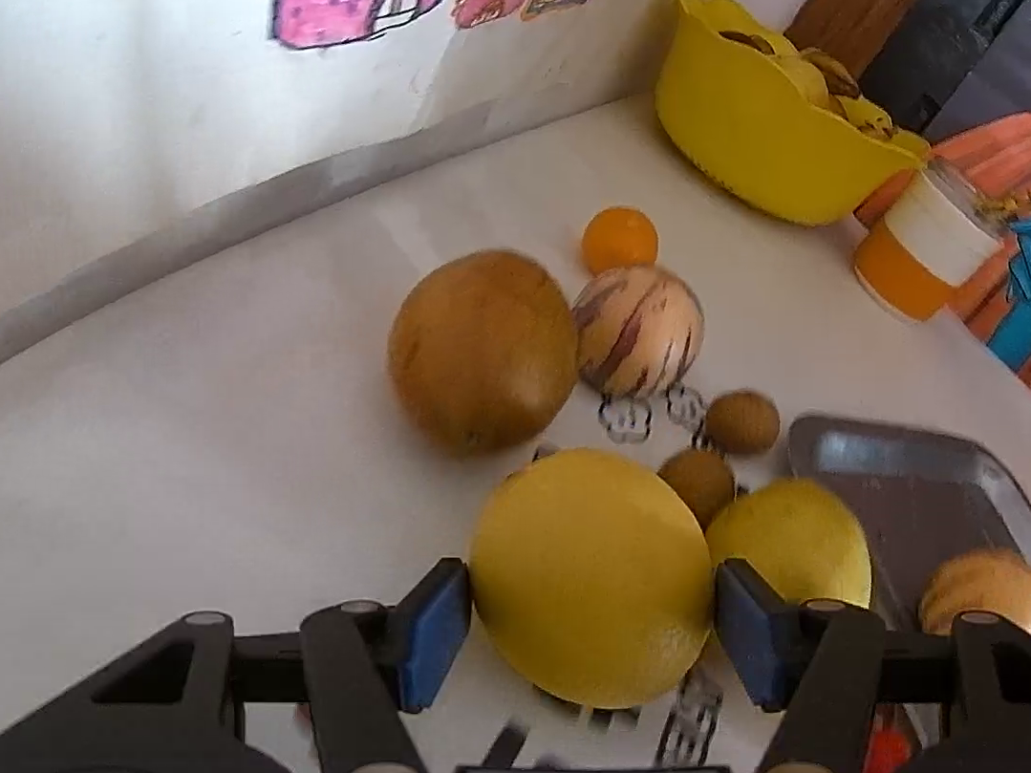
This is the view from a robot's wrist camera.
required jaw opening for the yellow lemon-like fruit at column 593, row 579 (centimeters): 4.6
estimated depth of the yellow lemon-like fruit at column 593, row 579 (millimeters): 123
